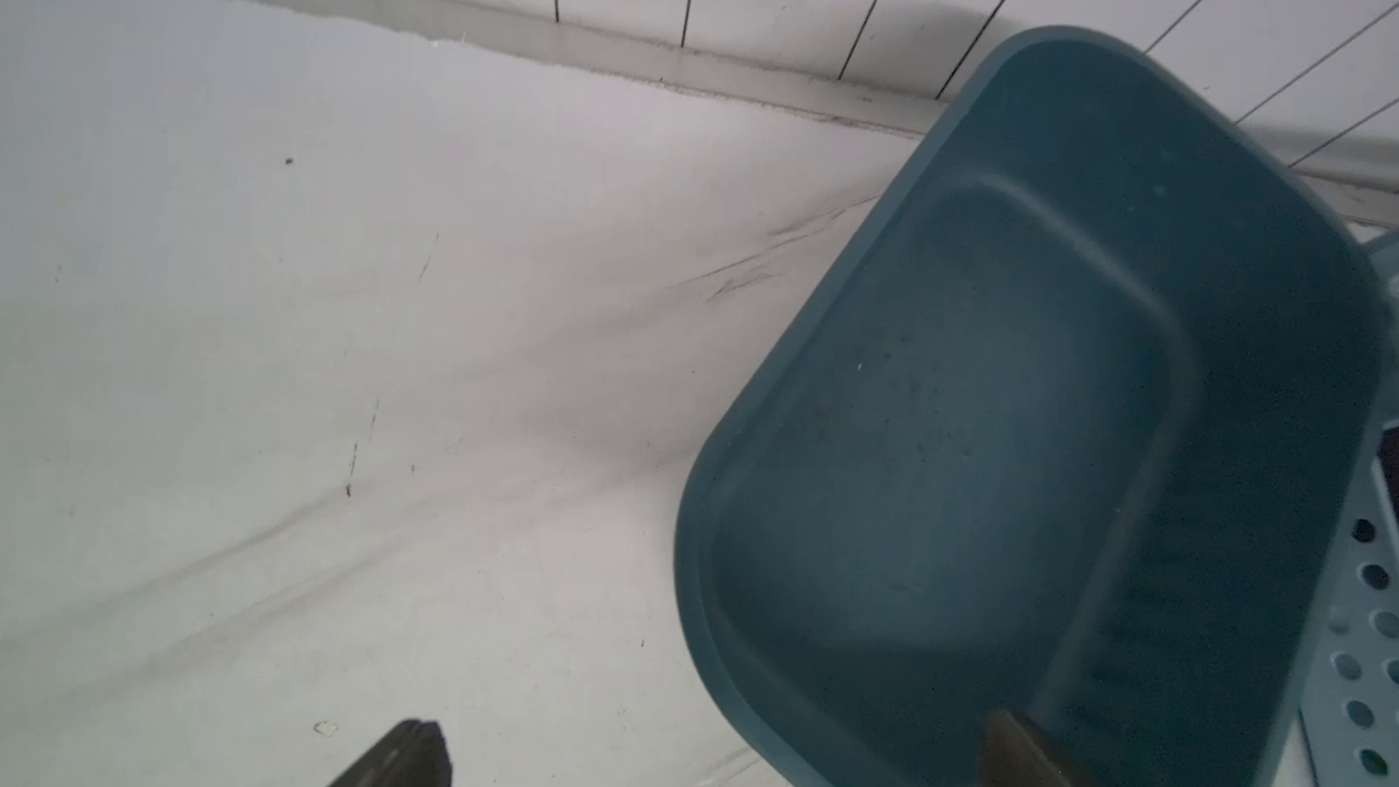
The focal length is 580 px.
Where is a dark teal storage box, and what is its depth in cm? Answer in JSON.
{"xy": [1018, 483], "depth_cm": 22.6}
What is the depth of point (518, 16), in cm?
24.6
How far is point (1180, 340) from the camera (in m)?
0.248
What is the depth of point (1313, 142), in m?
0.295
